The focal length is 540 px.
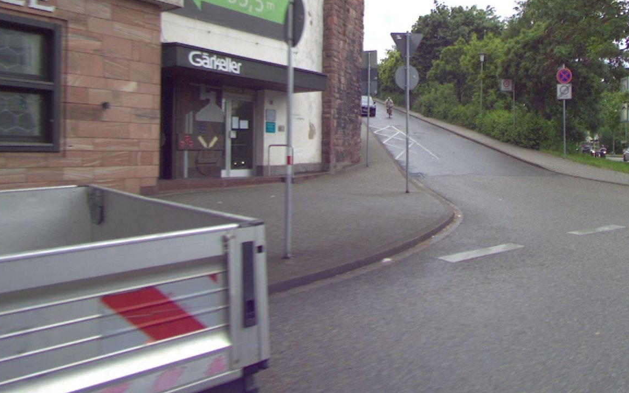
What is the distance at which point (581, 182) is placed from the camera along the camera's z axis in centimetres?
1614

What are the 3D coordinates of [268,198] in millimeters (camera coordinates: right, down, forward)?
(-893, 37, 11008)

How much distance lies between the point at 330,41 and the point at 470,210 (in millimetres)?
8663

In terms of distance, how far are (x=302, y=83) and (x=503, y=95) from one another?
72.9ft

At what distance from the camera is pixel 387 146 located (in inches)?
983

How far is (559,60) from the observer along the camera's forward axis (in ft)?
81.0

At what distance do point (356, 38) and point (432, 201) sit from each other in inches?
370

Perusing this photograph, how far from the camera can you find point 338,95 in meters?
17.3

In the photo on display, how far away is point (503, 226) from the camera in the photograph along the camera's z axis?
8.66 metres

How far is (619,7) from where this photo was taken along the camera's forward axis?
21259 mm

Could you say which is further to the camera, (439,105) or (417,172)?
(439,105)

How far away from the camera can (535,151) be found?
75.0ft

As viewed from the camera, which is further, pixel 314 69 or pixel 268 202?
pixel 314 69

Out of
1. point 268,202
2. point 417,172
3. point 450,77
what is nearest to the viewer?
point 268,202

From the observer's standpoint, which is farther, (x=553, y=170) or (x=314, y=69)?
(x=553, y=170)

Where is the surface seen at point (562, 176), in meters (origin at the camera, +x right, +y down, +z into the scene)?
(8.12, -0.60, 17.19)

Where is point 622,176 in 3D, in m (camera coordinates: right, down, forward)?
(10.21, -0.60, 17.21)

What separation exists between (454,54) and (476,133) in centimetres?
1202

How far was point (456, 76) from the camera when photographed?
41.8 m

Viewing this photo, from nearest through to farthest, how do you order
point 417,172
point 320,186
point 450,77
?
point 320,186 < point 417,172 < point 450,77

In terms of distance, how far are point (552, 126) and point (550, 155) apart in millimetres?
3710

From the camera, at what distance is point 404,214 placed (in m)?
9.19

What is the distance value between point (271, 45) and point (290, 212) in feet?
24.2
